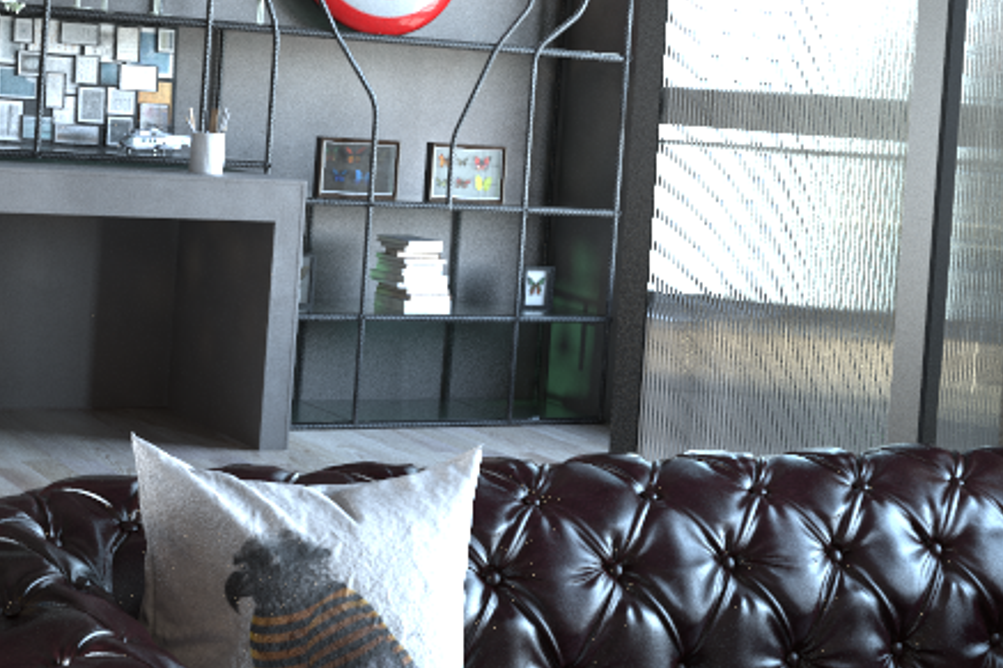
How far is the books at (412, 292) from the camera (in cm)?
744.6
